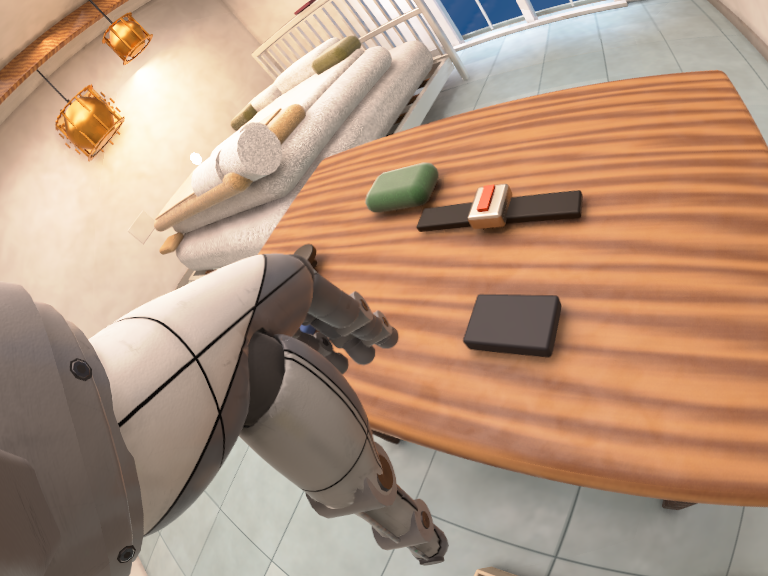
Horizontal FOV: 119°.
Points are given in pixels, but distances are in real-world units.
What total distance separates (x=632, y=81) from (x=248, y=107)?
3.243 m

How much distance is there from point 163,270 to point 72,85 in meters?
2.485

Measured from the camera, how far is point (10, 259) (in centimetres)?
233.2

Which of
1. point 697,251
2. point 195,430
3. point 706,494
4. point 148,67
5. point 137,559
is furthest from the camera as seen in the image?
point 148,67

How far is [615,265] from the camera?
358mm

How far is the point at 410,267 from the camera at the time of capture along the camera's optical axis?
556 millimetres

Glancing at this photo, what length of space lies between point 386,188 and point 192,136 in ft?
14.111

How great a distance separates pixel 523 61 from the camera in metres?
2.506

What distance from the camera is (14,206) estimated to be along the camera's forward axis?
7.634ft

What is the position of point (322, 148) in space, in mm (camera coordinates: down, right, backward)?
(-751, -331, -1882)

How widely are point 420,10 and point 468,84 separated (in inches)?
29.81

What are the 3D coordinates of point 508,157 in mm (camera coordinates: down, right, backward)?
(-221, 211, -578)

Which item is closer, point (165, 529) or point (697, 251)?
point (697, 251)

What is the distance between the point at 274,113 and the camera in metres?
1.801

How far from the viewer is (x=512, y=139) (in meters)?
0.602

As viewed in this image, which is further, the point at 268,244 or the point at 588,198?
the point at 268,244

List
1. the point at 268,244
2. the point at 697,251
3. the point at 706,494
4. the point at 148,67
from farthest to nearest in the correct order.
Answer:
the point at 148,67 > the point at 268,244 > the point at 697,251 > the point at 706,494

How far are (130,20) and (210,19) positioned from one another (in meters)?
2.250

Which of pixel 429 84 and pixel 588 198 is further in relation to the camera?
pixel 429 84

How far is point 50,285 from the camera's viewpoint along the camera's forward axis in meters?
2.691

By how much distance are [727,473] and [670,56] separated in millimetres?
2656

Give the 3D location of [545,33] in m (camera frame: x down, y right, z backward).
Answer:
(-2.368, 1.503, -2.651)

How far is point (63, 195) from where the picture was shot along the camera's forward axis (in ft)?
9.019
